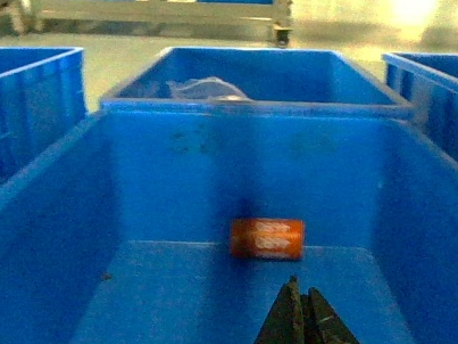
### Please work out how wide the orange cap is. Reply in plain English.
The physical width of the orange cap comes out to 4 centimetres.

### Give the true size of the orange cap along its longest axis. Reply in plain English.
Lengthwise, the orange cap comes in at around 8 centimetres.

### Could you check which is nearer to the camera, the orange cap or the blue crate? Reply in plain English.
Of the blue crate and the orange cap, the one nearer the lens is the blue crate.

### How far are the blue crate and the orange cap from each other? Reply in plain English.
The vector from the blue crate to the orange cap has a length of 27 centimetres.

